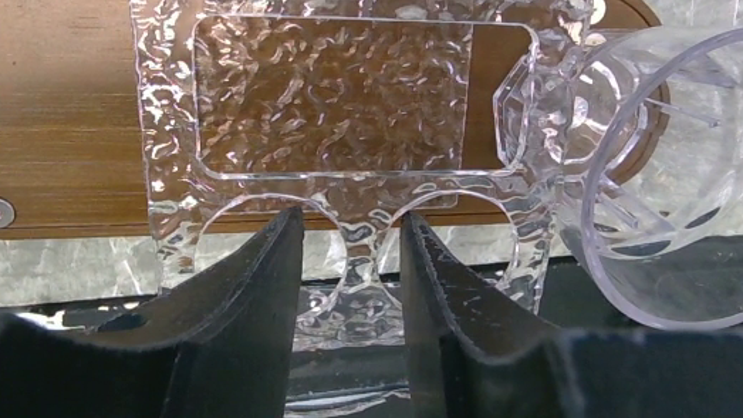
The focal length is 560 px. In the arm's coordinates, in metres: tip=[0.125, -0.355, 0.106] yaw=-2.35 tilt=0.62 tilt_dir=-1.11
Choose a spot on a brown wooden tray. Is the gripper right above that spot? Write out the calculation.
Brown wooden tray: at (30, 124)
Where the gripper would land: (350, 218)
Offset right in the image ≈ -0.100 m
Offset up in the image ≈ 0.015 m
Image right, in the arm's axes = (cos(yaw), sin(yaw)) = (cos(-2.35), sin(-2.35)) = (-0.703, -0.711)
Image up, in the arm's axes = (-sin(yaw), cos(yaw)) = (0.711, -0.703)
Move = offset right × image right + offset up × image up = -0.100 × (-0.703, -0.711) + 0.015 × (0.711, -0.703) = (0.081, 0.061) m
Goal = tip + move = (0.125, -0.355) + (0.081, 0.061) = (0.206, -0.294) m
Length of the move = √(0.081² + 0.061²) = 0.101 m
Lined up (within 0.02 m)? 0.101 ≥ 0.02, so no
